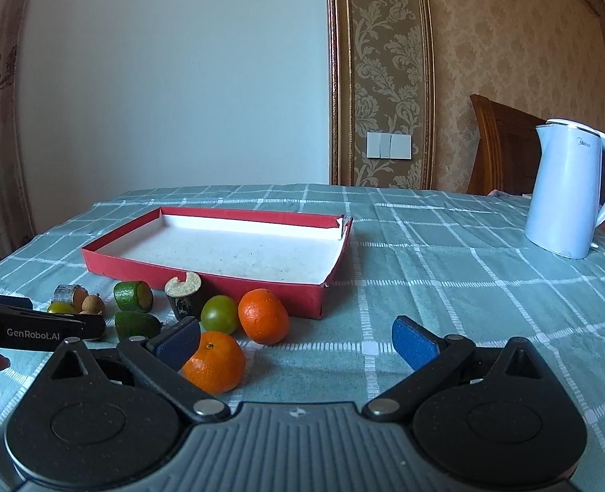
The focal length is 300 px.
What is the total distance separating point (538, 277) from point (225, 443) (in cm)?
43.0

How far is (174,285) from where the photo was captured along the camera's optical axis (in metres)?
0.249

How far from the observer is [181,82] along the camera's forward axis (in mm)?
832

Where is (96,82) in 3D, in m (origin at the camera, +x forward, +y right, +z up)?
(0.757, -0.737, 0.593)

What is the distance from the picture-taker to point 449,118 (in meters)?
1.021

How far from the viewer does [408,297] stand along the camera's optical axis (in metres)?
0.285

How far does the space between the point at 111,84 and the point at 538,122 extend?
1904 mm

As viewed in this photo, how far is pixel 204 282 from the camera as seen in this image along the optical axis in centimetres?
26.5

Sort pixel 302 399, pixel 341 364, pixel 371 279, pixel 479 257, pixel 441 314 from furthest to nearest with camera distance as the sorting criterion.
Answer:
pixel 479 257
pixel 371 279
pixel 441 314
pixel 341 364
pixel 302 399

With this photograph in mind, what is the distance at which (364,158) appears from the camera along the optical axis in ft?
3.173

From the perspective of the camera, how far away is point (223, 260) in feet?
1.185

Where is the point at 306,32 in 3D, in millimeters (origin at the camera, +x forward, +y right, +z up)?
(829, 18, 731)

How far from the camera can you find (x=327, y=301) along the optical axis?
28.5 cm

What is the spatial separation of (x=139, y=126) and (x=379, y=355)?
1.026 m

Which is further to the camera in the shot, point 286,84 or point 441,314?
point 286,84

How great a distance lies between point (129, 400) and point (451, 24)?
1422 millimetres

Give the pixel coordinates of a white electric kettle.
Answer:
[569, 190]
